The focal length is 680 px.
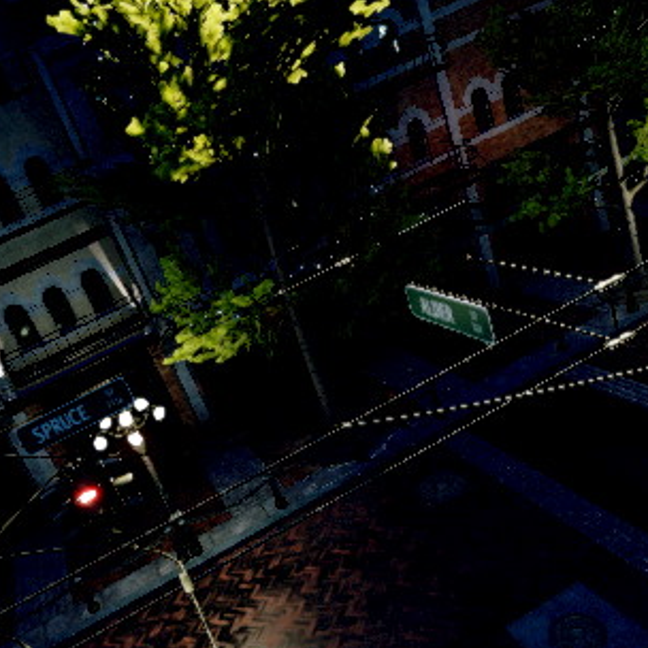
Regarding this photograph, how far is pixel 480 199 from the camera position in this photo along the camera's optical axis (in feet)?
65.4

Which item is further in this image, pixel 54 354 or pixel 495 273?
pixel 495 273

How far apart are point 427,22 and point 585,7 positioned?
16.7ft

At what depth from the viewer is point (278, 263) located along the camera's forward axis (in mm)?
13873

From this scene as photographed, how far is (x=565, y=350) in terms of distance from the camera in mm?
16246

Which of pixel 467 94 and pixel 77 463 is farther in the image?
pixel 467 94

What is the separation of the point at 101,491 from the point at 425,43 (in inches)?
574

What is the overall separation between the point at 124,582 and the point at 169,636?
203 cm

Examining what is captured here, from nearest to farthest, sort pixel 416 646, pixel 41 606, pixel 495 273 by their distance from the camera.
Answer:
pixel 416 646, pixel 41 606, pixel 495 273

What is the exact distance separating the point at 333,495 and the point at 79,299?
24.7ft

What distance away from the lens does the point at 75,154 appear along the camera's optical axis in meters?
14.8

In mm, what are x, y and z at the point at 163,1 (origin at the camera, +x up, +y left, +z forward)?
(4402, 2257, 9327)

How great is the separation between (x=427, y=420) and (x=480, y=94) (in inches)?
370

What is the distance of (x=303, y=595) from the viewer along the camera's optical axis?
11756 mm

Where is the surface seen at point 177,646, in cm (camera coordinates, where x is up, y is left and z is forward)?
(-568, 260, 1147)

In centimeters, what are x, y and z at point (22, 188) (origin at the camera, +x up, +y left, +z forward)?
(306, 688, 1479)

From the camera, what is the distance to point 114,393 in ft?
32.1

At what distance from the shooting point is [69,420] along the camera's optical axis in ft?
31.4

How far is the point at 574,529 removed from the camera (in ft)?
37.5

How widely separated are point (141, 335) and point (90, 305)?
1433 mm

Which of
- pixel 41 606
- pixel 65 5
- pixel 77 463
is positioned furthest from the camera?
pixel 65 5

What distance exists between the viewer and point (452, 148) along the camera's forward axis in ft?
61.4

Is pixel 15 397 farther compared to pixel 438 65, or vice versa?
pixel 438 65
